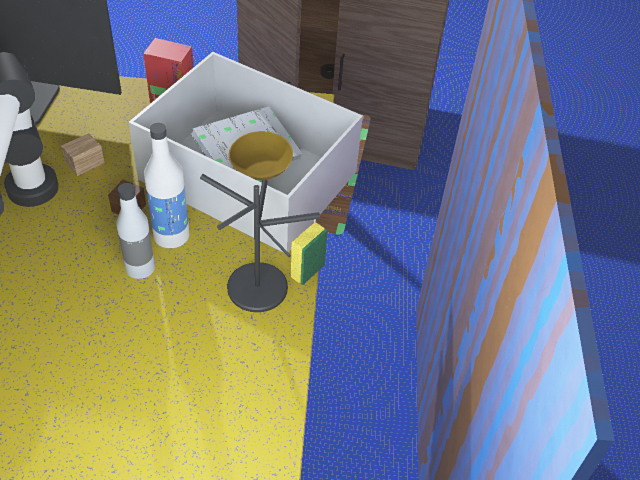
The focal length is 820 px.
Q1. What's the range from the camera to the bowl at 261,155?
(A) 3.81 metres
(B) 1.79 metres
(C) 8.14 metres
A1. B

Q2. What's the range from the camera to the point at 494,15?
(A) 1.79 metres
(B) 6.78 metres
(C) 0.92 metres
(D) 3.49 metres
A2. A

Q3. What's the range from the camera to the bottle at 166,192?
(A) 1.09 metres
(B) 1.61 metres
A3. B

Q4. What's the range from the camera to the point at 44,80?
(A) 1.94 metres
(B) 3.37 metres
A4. A

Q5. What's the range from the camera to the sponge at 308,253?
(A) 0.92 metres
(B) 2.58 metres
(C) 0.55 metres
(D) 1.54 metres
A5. D

